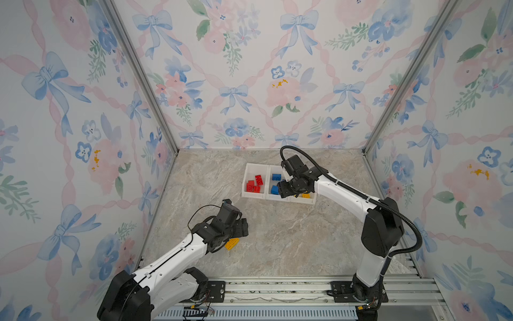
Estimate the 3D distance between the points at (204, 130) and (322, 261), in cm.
91.1
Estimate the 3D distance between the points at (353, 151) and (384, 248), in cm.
86.0
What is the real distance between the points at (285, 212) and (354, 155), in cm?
58.9
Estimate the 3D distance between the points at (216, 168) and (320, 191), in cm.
69.0
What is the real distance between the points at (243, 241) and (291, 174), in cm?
38.7
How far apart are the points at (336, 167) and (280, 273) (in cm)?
65.8
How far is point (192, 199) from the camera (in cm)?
101.5
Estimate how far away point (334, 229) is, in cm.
91.9
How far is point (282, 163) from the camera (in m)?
0.736
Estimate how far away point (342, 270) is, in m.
0.811
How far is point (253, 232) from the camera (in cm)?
90.6
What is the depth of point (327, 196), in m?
0.604
